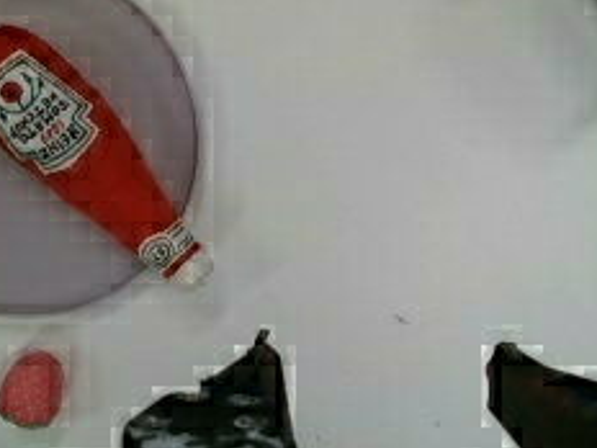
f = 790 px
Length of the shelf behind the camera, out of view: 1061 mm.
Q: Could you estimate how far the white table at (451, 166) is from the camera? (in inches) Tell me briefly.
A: Approximately 21.7 inches.
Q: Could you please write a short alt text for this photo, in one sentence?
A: A toy-like ketchup bottle rests on a round plate beside a small strawberry-like object, with dark gripper fingers at the bottom edge.
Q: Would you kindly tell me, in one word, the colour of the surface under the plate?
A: White
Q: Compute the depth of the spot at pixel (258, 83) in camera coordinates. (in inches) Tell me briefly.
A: Roughly 21.1 inches from the viewpoint.
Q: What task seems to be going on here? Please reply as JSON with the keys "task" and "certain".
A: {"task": "moving objects such as food items on or around a plate with a gripper", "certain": false}
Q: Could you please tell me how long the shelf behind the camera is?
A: 1061 mm
